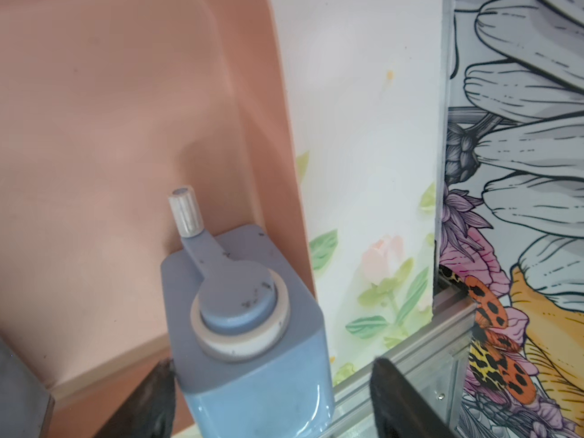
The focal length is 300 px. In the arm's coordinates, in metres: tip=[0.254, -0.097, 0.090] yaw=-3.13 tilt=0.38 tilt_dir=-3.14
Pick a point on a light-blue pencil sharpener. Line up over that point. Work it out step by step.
Light-blue pencil sharpener: pixel (246, 330)
Spot straight below the gripper: (269, 355)
Gap right in the image ≈ -0.006 m
Gap up in the image ≈ 0.007 m
Image right, in the arm's axes = (cos(yaw), sin(yaw)) = (cos(-3.13), sin(-3.13)) = (-1.000, -0.012)
Image up, in the arm's axes = (-sin(yaw), cos(yaw)) = (0.012, -1.000)
Move = gap right × image right + gap up × image up = -0.006 × (-1.000, -0.012) + 0.007 × (0.012, -1.000) = (0.006, -0.007) m
Target = tip + move = (0.254, -0.097) + (0.006, -0.007) = (0.260, -0.104) m
Distance to move = √(0.006² + (-0.007)²) = 0.009 m
Lined up already (within 0.02 m)? 0.009 < 0.02, so yes
